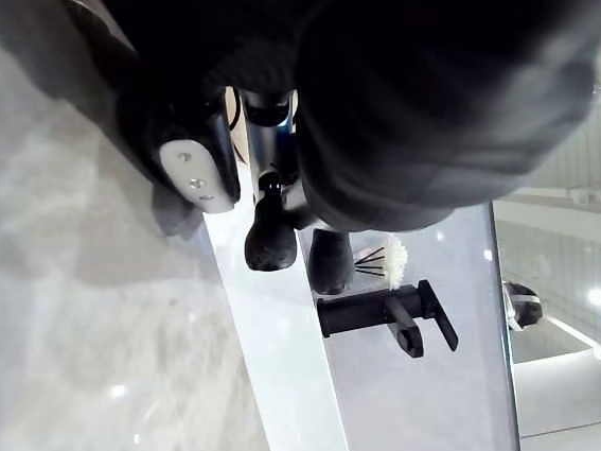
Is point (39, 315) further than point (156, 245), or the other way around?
point (156, 245)

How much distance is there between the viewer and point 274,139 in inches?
4.56

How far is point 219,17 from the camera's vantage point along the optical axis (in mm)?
64

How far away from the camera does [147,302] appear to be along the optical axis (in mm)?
94

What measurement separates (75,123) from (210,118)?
31 mm

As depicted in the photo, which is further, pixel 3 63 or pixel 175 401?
pixel 175 401

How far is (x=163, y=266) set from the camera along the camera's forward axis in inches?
4.11

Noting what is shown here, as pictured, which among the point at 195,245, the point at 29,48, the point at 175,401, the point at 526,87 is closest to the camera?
the point at 526,87

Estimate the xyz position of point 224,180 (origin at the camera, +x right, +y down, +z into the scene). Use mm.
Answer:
(-26, -15, 111)

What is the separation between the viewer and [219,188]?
0.374ft

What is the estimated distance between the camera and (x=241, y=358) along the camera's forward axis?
0.501ft

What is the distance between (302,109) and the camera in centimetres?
6.5

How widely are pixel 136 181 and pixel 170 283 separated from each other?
3.4cm

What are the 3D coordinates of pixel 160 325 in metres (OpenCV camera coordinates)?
(-0.042, 0.030, 0.098)

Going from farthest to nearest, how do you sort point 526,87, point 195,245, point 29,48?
point 195,245 → point 29,48 → point 526,87

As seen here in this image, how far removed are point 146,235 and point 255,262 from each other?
1.35 inches

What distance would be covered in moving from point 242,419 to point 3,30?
15.2cm

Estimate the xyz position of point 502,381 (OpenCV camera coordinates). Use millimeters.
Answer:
(346, 266, 534)

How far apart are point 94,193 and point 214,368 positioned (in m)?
0.079

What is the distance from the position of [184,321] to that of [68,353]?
0.046 m

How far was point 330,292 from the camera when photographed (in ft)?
0.385

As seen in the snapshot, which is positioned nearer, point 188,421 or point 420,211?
point 420,211

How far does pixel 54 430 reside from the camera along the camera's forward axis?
0.199ft
